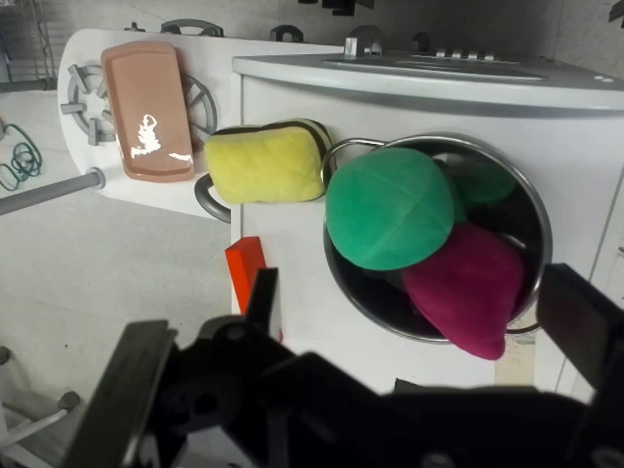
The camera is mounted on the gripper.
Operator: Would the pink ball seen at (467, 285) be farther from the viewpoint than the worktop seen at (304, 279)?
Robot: No
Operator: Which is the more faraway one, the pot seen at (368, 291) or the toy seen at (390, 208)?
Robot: The pot
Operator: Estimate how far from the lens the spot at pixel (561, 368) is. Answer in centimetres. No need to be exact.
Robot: 31 cm
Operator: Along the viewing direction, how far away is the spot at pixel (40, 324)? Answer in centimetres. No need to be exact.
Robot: 181 cm
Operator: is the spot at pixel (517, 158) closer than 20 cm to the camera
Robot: No
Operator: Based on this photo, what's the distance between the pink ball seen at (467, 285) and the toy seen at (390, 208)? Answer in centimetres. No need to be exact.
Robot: 6 cm
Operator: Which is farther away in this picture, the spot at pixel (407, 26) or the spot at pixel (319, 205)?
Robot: The spot at pixel (407, 26)
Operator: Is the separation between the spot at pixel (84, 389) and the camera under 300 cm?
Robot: Yes
